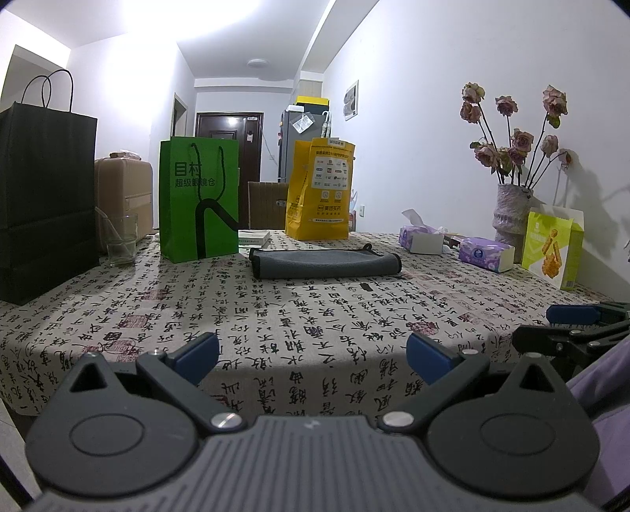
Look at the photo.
A string stretched from the spot at (419, 101) to the spot at (284, 89) would measure 373 centimetres.
Measured from the camera, the spot at (284, 89) is 435 centimetres away.
The camera sees the spot at (238, 270) at a depth of 56 centimetres.
Comparing the spot at (147, 344) with the spot at (241, 84), the object at greater depth is the spot at (241, 84).
Along the camera's viewing axis, the spot at (419, 101) is 140 centimetres out.
